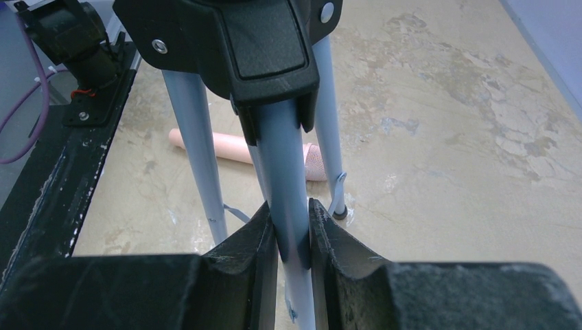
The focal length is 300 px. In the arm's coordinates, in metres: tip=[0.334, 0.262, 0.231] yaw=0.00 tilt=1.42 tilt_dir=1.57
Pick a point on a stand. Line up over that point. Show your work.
Stand: at (285, 158)
Going straight down, the gripper lands at: (292, 221)
Offset right in the image ≈ 0.001 m
Offset up in the image ≈ -0.009 m (measured parallel to the ground, though from here the point appears above the landing spot)
Image right, in the arm's axes = (cos(yaw), sin(yaw)) = (cos(0.00), sin(0.00)) = (1.000, 0.000)
Image up, in the arm's axes = (-sin(yaw), cos(yaw)) = (0.000, 1.000)
Move = offset right × image right + offset up × image up = 0.001 × (1.000, 0.000) + (-0.009) × (0.000, 1.000) = (0.001, -0.009) m
Target = tip + move = (0.334, 0.262) + (0.001, -0.009) = (0.335, 0.253) m
Distance to move = √(0.001² + (-0.009)²) = 0.009 m
Lined up to begin with (within 0.02 m)? 0.009 < 0.02, so yes
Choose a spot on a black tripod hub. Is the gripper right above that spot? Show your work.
Black tripod hub: at (233, 41)
Going straight down, the gripper lands at: (292, 221)
Offset right in the image ≈ -0.010 m
Offset up in the image ≈ 0.005 m
Image right, in the arm's axes = (cos(yaw), sin(yaw)) = (cos(0.00), sin(0.00)) = (1.000, 0.000)
Image up, in the arm's axes = (-sin(yaw), cos(yaw)) = (0.000, 1.000)
Move = offset right × image right + offset up × image up = -0.010 × (1.000, 0.000) + 0.005 × (0.000, 1.000) = (-0.010, 0.005) m
Target = tip + move = (0.334, 0.262) + (-0.010, 0.005) = (0.324, 0.267) m
Distance to move = √((-0.010)² + 0.005²) = 0.011 m
Lined up (within 0.02 m)? 0.011 < 0.02, so yes
